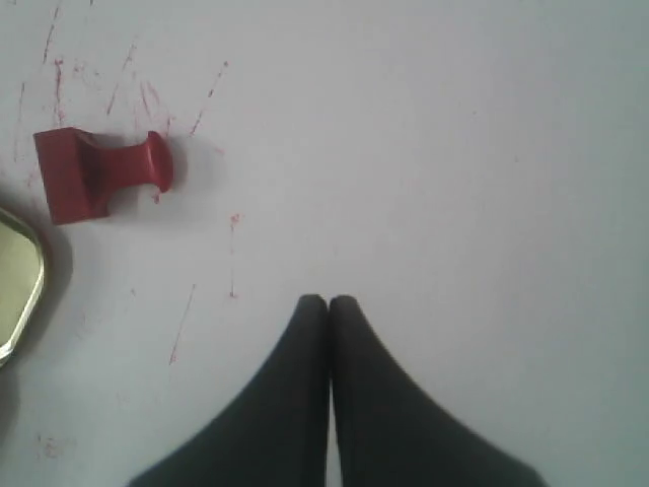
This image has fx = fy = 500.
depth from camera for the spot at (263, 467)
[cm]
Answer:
6.2 centimetres
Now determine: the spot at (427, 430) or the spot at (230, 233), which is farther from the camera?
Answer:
The spot at (230, 233)
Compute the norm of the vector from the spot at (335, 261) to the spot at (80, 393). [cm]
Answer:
14.4 centimetres
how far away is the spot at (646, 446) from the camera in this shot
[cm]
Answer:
23.1 centimetres
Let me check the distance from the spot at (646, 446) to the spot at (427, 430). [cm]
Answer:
22.3 centimetres
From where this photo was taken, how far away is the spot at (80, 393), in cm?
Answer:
25.2 centimetres
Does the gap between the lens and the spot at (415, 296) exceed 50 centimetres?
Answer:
No
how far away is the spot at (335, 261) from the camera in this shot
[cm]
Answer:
24.0 centimetres
